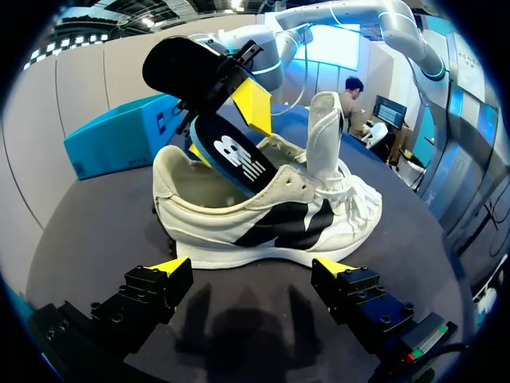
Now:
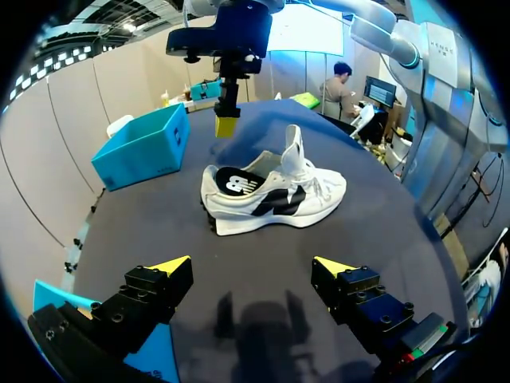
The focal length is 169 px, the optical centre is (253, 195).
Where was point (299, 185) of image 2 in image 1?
[325, 199]
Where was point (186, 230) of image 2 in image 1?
[139, 249]
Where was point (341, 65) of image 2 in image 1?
[353, 80]
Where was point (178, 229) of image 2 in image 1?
[130, 243]
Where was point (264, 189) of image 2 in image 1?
[266, 200]
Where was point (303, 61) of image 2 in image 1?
[315, 73]
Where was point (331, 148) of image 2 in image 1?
[350, 159]
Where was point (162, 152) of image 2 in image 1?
[136, 137]
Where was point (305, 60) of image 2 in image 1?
[317, 72]
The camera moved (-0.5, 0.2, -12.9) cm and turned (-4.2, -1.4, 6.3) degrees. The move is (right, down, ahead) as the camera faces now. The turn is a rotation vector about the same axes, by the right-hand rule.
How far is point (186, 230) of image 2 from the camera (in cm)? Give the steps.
In image 1: (139, 249)
Lens distortion: too large to triangulate
Depth: about 31.9 cm
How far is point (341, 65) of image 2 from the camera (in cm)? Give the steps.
In image 1: (353, 80)
Lens distortion: too large to triangulate
Depth: about 127.0 cm
